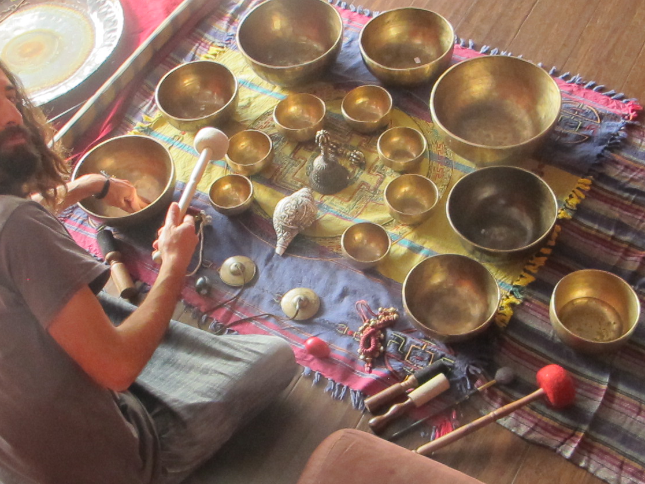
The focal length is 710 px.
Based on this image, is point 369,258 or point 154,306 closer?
point 154,306

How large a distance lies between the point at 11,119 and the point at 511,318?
128 cm

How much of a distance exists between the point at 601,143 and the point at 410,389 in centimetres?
94

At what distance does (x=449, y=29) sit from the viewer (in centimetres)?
234

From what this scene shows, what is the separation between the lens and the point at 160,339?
1440 mm

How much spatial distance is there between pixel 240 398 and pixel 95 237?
0.84m

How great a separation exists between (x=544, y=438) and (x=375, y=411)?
0.40 m

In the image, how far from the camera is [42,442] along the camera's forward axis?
4.27 feet

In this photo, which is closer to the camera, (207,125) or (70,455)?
(70,455)

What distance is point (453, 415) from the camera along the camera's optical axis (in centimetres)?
177

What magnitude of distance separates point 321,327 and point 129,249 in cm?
64

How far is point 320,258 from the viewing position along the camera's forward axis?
2.04m

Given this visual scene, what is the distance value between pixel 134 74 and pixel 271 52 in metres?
0.49

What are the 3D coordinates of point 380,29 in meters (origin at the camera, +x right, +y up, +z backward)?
(0.19, 0.71, -2.43)

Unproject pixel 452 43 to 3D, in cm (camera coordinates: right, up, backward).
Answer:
(40, 61, -227)

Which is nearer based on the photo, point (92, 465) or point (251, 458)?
point (92, 465)

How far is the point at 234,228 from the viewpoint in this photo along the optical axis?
7.01 feet

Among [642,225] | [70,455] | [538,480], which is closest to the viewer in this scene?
[70,455]

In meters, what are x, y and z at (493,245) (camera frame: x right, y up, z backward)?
(0.46, -0.01, -2.01)

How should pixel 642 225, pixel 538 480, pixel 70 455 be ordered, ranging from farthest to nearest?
pixel 642 225 > pixel 538 480 > pixel 70 455

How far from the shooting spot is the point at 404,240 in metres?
2.03

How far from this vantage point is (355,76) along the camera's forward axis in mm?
2395

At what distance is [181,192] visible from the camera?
2.25 metres
